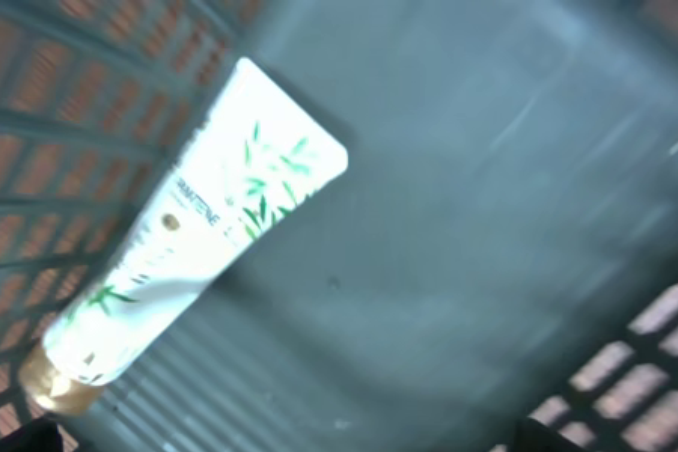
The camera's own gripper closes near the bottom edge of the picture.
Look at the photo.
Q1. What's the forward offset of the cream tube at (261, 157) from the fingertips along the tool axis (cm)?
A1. 17.1

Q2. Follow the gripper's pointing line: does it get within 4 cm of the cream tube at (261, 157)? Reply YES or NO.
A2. YES

